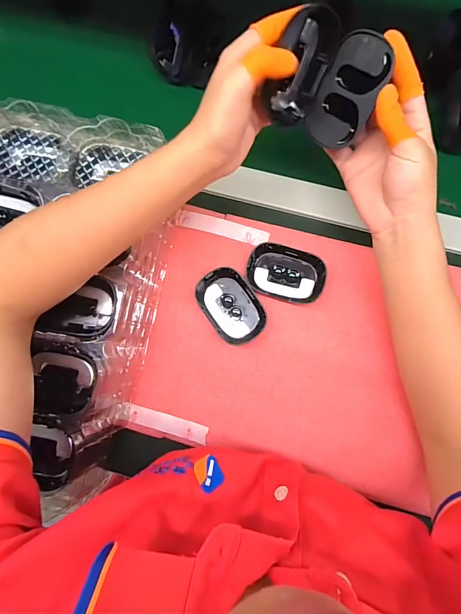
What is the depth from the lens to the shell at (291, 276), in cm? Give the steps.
Edges: (247, 263), (325, 284)
Physical span parallel to the image plane ~ 9.2 cm
Apparent span = sqrt((325 - 247)**2 + (284 - 263)**2) = 81 px
Focal length ~ 360 px
Distance = focal length * physical span / apparent span = 360 * 9.2 / 81 = 40.9 cm
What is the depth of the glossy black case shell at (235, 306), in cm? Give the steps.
Edges: (206, 274), (253, 339)
Physical span parallel to the image plane ~ 9.2 cm
Apparent span = sqrt((253 - 206)**2 + (339 - 274)**2) = 80 px
Distance = focal length * physical span / apparent span = 360 * 9.2 / 80 = 41.4 cm
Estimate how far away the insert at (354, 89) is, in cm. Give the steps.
Edges: (379, 32), (323, 148)
Physical span parallel to the image plane ~ 11.4 cm
Apparent span = sqrt((379 - 323)**2 + (148 - 32)**2) = 129 px
Distance = focal length * physical span / apparent span = 360 * 11.4 / 129 = 31.8 cm
